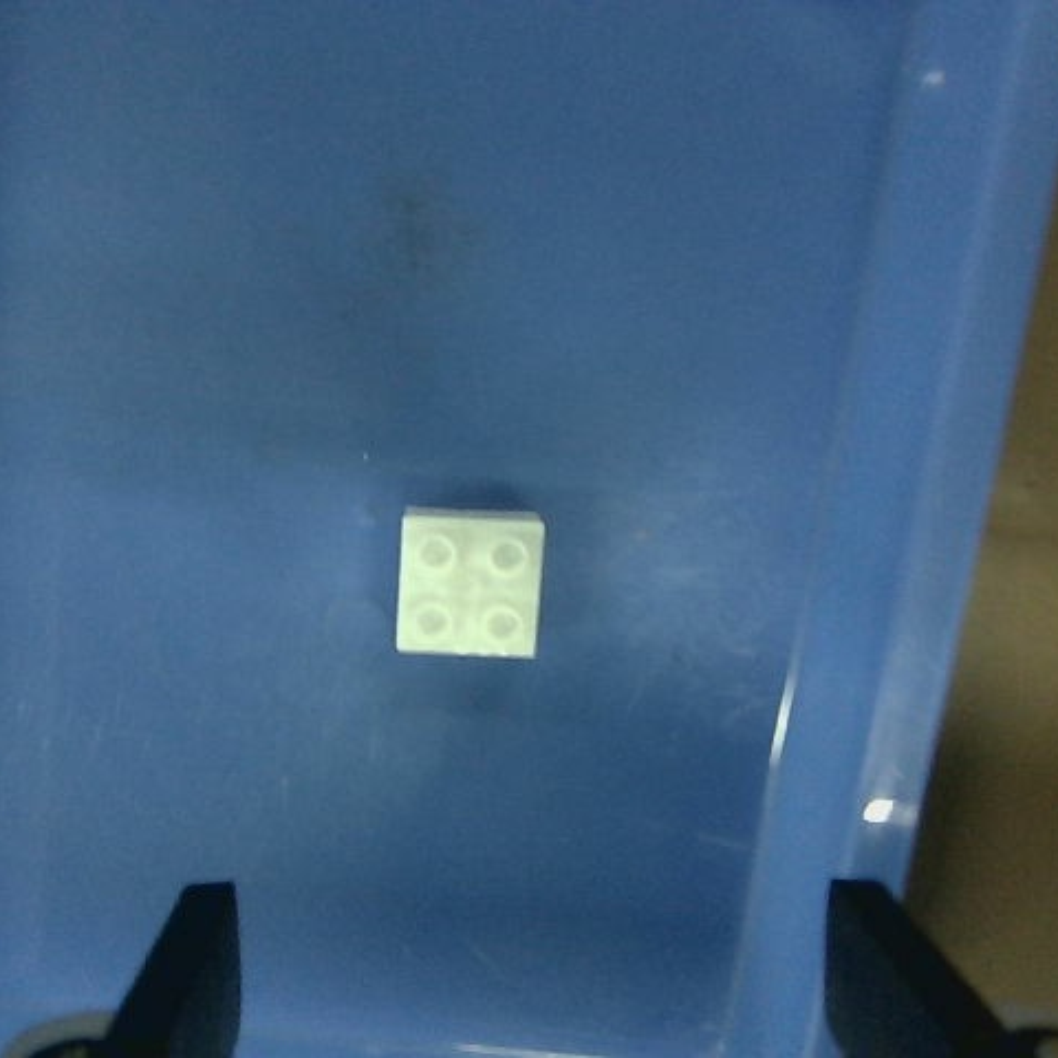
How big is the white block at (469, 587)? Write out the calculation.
True size ≈ 3.5 cm
Edges: (466, 655), (473, 512)
Apparent size = sqrt((473 - 466)^2 + (655 - 512)^2) = 143 px
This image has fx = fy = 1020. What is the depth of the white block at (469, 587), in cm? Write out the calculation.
Depth = focal length * true size / apparent size = 1020 * 3.5 / 143 = 25.0 cm
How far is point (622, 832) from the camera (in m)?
0.27
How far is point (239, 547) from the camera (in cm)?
25.7
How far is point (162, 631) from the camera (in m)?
0.26
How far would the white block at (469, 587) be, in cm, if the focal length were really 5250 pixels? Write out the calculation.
Depth = focal length * true size / apparent size = 5250 * 3.5 / 143 = 128.5 cm
